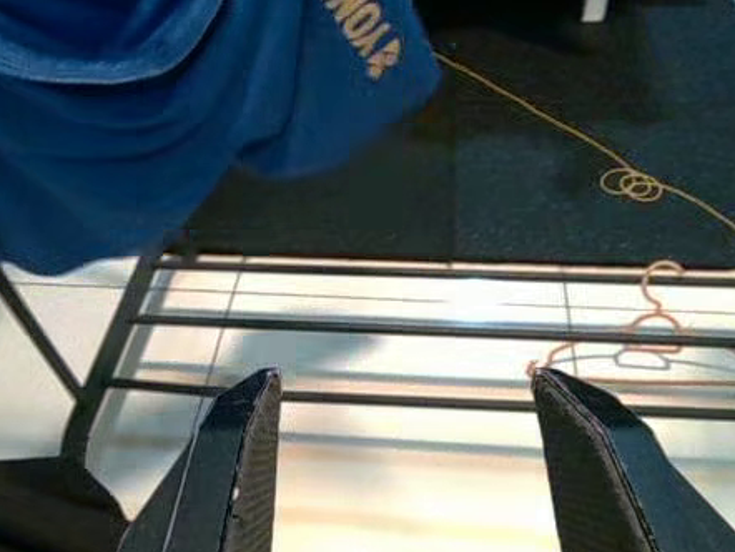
- the point at (579, 238) range from camera (inches): 45.8
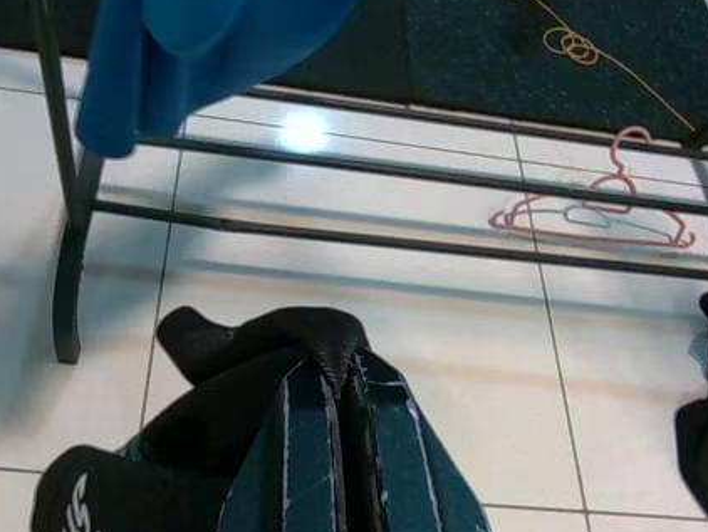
- the point at (374, 455) range from camera (inches): 3.2
